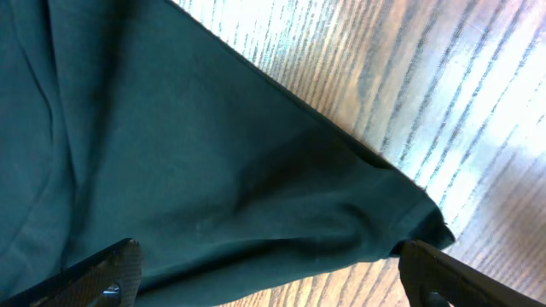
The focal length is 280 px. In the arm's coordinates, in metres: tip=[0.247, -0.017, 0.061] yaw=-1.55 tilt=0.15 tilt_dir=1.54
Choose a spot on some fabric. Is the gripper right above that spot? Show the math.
Fabric: at (165, 152)
Spot straight below the gripper: (288, 164)
Error right in the picture ≈ -0.074 m
Error up in the picture ≈ 0.003 m
Picture right, in the arm's axes = (cos(yaw), sin(yaw)) = (cos(-1.55), sin(-1.55)) = (0.021, -1.000)
Picture up, in the arm's axes = (-sin(yaw), cos(yaw)) = (1.000, 0.021)
Move = error right × picture right + error up × picture up = -0.074 × (0.021, -1.000) + 0.003 × (1.000, 0.021) = (0.001, 0.074) m
New position = tip + move = (0.247, -0.017) + (0.001, 0.074) = (0.248, 0.057) m
Distance to move = √(0.001² + 0.074²) = 0.074 m
Lined up (within 0.02 m)? 0.074 ≥ 0.02, so no
